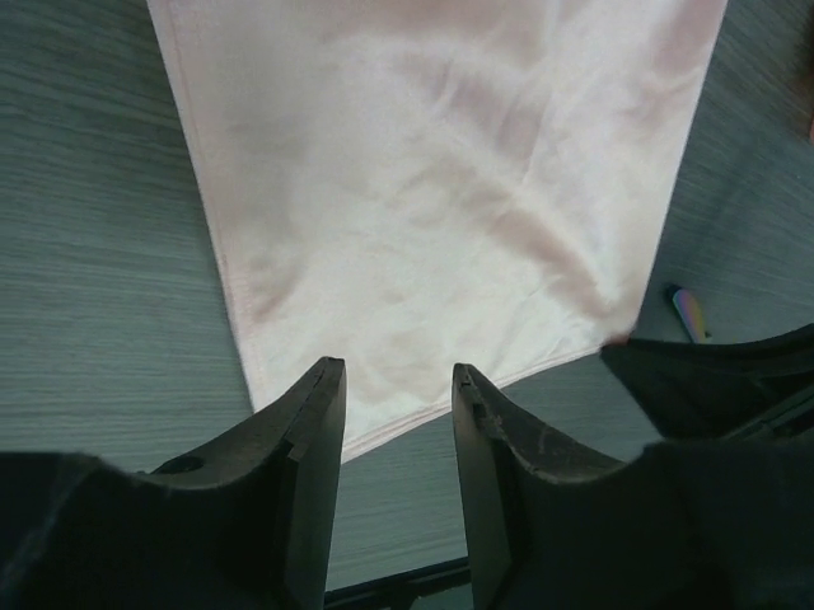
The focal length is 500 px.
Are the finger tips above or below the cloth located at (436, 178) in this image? Below.
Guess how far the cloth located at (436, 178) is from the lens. About 21.4 centimeters.
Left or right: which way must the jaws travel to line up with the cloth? Right.
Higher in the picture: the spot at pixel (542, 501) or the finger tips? The finger tips.
